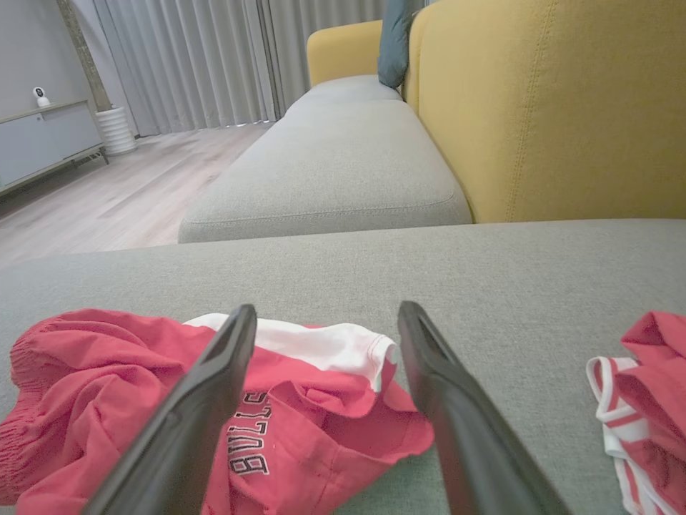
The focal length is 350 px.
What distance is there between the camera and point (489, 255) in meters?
0.364

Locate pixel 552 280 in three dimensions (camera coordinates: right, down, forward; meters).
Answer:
(0.184, 0.020, 0.318)

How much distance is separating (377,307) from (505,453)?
24.0 cm

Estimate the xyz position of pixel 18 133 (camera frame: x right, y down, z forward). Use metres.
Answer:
(-2.025, -0.782, 2.077)

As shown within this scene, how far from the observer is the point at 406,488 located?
178 millimetres

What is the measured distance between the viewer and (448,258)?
1.196 feet

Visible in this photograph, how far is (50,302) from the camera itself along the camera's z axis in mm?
375

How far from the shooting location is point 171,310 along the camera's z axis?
0.329m

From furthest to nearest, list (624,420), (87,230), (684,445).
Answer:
(87,230) > (624,420) > (684,445)

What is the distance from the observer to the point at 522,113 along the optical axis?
0.502 m

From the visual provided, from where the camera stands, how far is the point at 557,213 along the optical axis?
1.775 ft

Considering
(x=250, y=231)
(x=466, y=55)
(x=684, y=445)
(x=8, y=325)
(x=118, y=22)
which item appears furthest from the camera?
(x=118, y=22)

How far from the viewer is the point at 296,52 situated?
342.2 centimetres

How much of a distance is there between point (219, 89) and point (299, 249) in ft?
12.378

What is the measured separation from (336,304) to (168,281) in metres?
0.204

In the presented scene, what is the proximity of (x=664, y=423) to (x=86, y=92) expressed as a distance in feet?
13.106

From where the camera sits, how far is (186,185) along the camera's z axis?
204.6 centimetres

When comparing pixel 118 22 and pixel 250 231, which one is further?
pixel 118 22

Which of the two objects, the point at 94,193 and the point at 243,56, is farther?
the point at 243,56

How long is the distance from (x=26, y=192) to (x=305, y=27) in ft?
8.837

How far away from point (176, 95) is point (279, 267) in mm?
4023

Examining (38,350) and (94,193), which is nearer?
(38,350)

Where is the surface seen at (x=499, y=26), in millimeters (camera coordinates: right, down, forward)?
(227, -336, 544)
